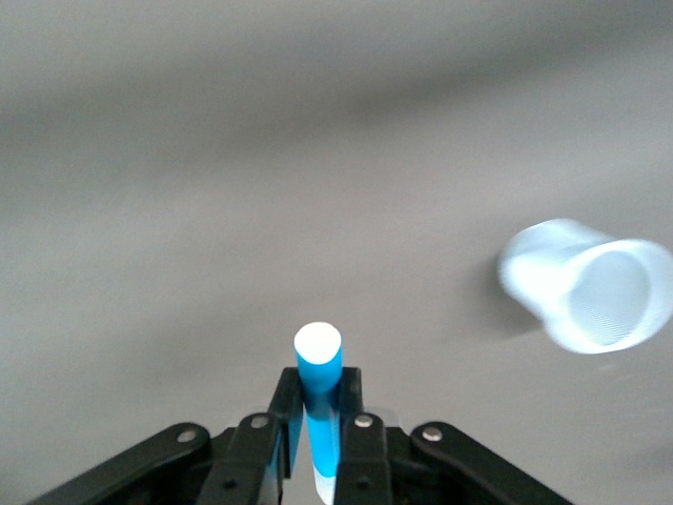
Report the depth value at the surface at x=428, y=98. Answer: ~354 millimeters
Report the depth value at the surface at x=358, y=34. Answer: ~338 millimeters
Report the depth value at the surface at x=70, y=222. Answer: ~367 millimeters
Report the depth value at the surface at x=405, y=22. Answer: ~337 millimeters
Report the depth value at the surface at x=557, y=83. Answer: ~355 millimeters
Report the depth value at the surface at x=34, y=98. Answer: ~339 millimeters
